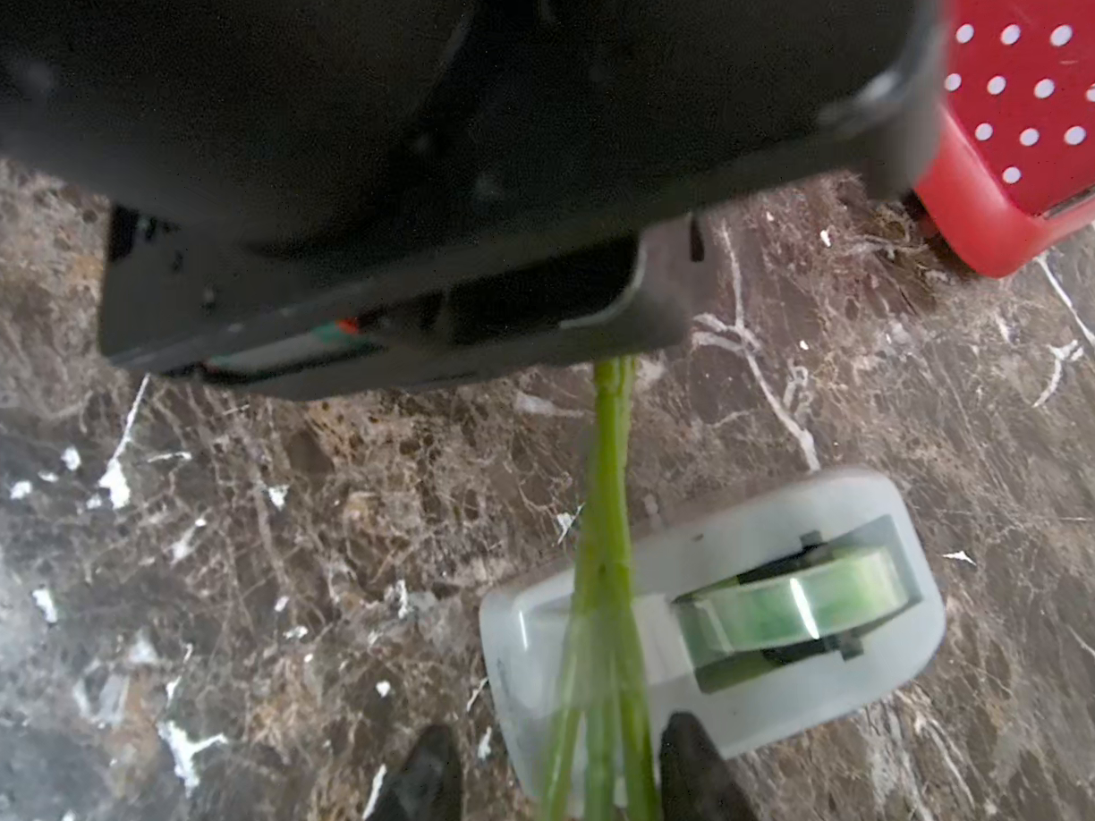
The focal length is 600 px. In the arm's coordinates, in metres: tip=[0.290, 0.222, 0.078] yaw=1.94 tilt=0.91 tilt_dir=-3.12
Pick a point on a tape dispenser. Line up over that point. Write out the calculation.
Tape dispenser: at (742, 709)
Where the gripper would land: (561, 749)
Error right in the picture ≈ 0.062 m
Error up in the picture ≈ 0.003 m
Picture right, in the arm's axes = (cos(yaw), sin(yaw)) = (cos(1.94), sin(1.94)) = (-0.361, 0.933)
Picture up, in the arm's axes = (-sin(yaw), cos(yaw)) = (-0.933, -0.361)
Move = error right · picture right + error up · picture up = 0.062 · (-0.361, 0.933) + 0.003 · (-0.933, -0.361) = (-0.025, 0.057) m
Goal = tip + move = (0.290, 0.222) + (-0.025, 0.057) = (0.265, 0.279) m
Distance to move = √((-0.025)² + 0.057²) = 0.062 m
Lined up before the move (within 0.02 m)? 0.062 ≥ 0.02, so no
